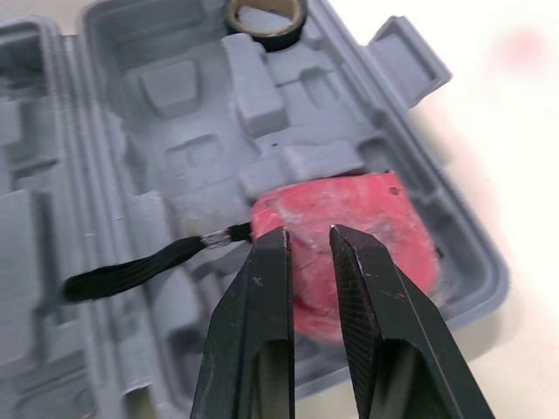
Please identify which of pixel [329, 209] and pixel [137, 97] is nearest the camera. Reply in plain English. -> Between pixel [137, 97] and pixel [329, 209], the nearer to the camera turns out to be pixel [329, 209].
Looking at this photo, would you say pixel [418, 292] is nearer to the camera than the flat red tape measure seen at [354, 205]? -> Yes
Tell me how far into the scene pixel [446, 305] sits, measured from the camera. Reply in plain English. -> Pixel [446, 305] is at a depth of 111 mm.
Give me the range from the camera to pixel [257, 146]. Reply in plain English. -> The depth of pixel [257, 146] is 147 mm.
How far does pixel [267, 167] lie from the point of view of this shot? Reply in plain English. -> By my estimate, pixel [267, 167] is 138 mm from the camera.
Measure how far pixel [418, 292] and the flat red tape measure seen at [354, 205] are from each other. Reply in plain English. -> Pixel [418, 292] and the flat red tape measure seen at [354, 205] are 54 mm apart.
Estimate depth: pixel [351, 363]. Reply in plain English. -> The distance from the camera to pixel [351, 363] is 74 mm.
